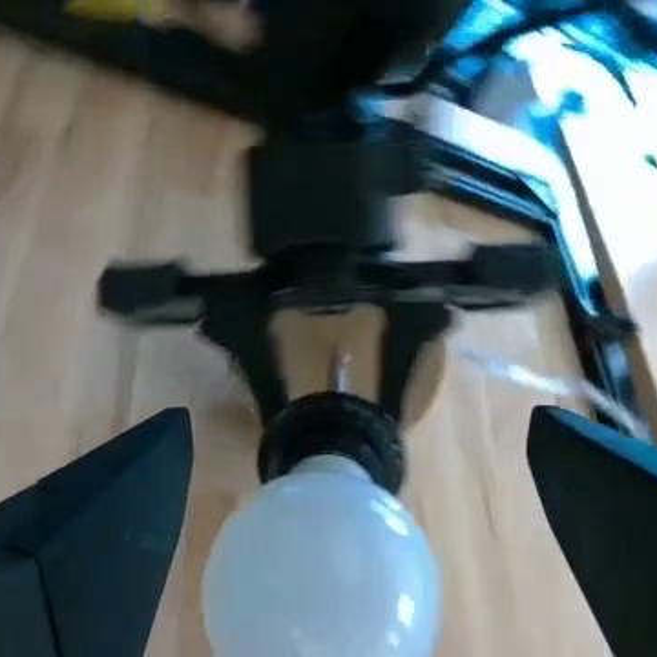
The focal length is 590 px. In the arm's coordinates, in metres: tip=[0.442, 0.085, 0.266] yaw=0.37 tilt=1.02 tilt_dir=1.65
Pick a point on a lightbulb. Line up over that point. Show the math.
Lightbulb: at (316, 559)
Spot straight below the gripper: (274, 499)
Offset right in the picture ≈ 0.008 m
Offset up in the picture ≈ -0.015 m
Picture right, in the arm's axes = (cos(yaw), sin(yaw)) = (cos(0.37), sin(0.37)) = (0.932, 0.362)
Picture up, in the arm's axes = (-sin(yaw), cos(yaw)) = (-0.362, 0.932)
Move = offset right * picture right + offset up * picture up = 0.008 * (0.932, 0.362) + (-0.015) * (-0.362, 0.932) = (0.013, -0.011) m
Goal = tip + move = (0.442, 0.085) + (0.013, -0.011) = (0.455, 0.074) m
Length of the move = sqrt(0.013^2 + (-0.011)^2) = 0.017 m
Lined up to begin with (within 0.02 m)? 0.017 < 0.02, so yes
